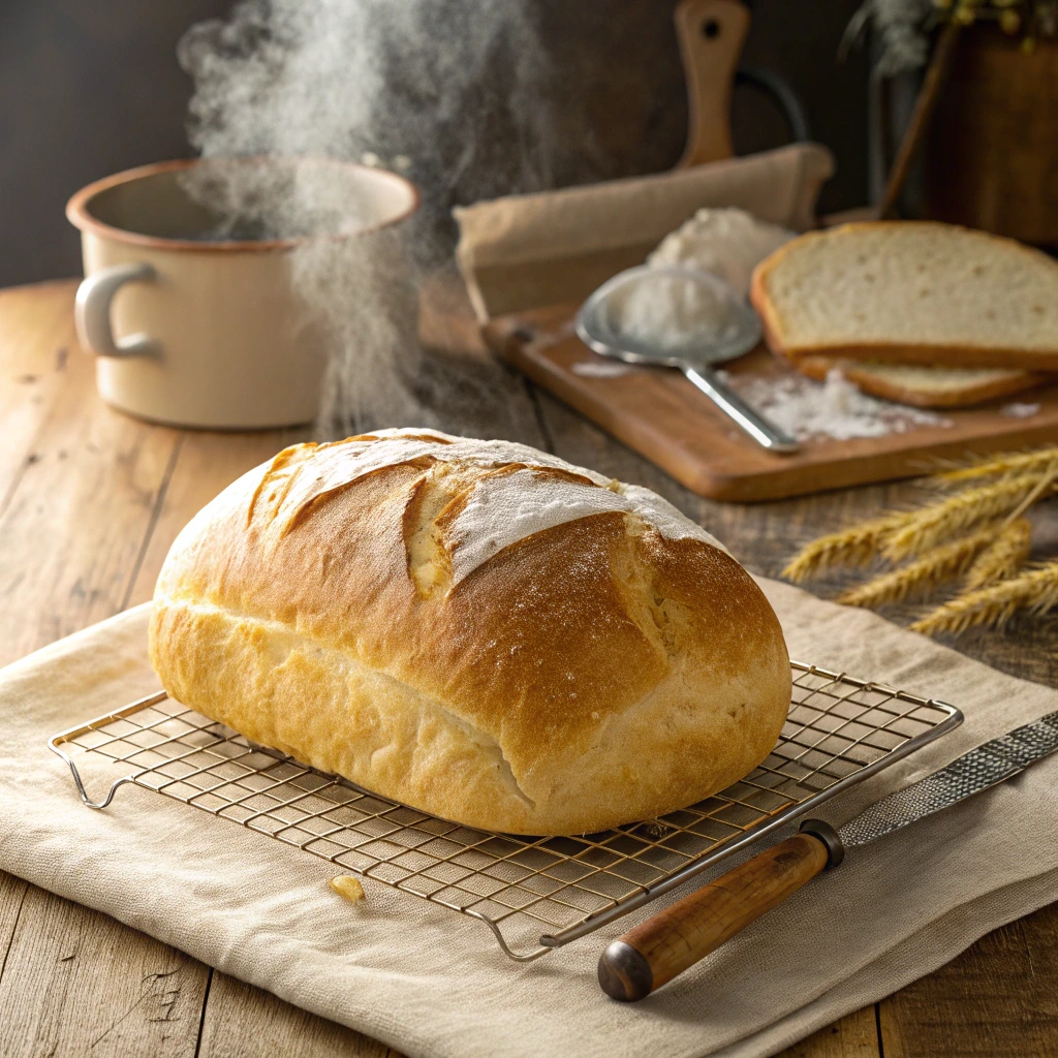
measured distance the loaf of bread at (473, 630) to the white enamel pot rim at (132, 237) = 40.6 cm
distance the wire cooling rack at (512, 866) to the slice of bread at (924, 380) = 46.5 cm
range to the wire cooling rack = 78.2 cm
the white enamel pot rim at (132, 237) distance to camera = 109.1 cm
